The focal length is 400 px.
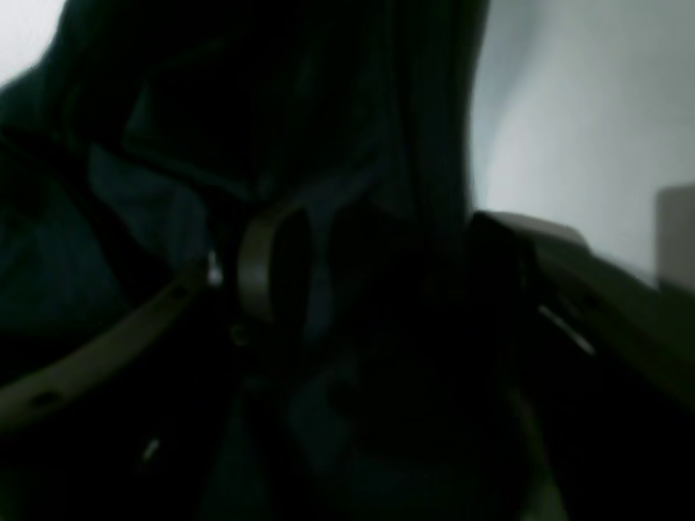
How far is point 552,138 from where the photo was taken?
123 mm

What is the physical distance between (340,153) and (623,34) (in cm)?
9.2

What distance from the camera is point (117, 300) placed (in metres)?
0.16

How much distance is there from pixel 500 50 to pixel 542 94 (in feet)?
0.07

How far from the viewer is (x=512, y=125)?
128 mm

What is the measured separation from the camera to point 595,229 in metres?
0.12

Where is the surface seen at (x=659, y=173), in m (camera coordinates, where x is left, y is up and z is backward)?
(-0.094, 0.026, -0.111)

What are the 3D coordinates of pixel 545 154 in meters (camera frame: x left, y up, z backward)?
(-0.064, 0.035, -0.124)

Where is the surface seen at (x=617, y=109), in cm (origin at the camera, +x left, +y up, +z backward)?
(-8.3, 4.6, -11.4)

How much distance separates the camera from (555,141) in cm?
12.3

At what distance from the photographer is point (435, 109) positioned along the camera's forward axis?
4.45 inches

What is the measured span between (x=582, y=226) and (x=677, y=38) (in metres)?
0.06

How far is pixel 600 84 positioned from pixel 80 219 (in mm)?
191

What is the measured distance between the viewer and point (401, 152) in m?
0.12

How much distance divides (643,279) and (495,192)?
5.3 centimetres

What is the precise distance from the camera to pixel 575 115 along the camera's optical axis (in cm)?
11.9

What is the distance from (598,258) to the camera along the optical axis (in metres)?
0.12

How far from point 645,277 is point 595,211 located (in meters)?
0.03
